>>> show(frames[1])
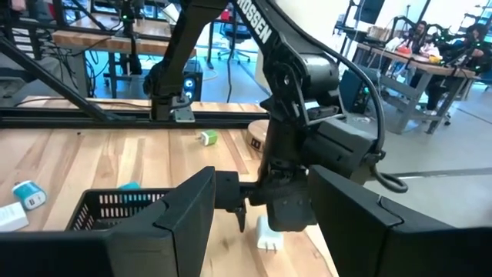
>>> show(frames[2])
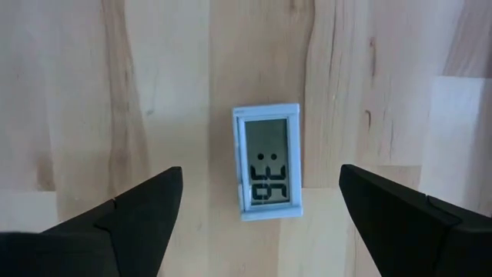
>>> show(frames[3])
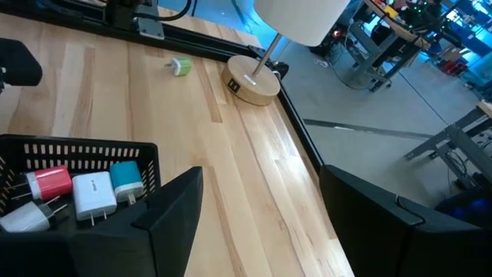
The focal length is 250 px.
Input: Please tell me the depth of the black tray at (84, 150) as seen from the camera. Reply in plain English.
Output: The depth is 0.29 m.
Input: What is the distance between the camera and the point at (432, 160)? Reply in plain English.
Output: 2.98 m.
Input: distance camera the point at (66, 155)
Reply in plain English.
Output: It's about 0.28 m away.
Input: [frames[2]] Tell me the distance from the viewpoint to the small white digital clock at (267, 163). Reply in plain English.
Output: 0.13 m, roughly.
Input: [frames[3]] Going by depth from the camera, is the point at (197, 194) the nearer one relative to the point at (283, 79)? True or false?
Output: true
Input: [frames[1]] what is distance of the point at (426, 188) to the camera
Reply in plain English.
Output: Estimated at 2.14 m.
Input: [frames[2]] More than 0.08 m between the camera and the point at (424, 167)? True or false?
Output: true
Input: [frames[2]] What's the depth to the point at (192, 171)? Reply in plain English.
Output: Its depth is about 0.15 m.
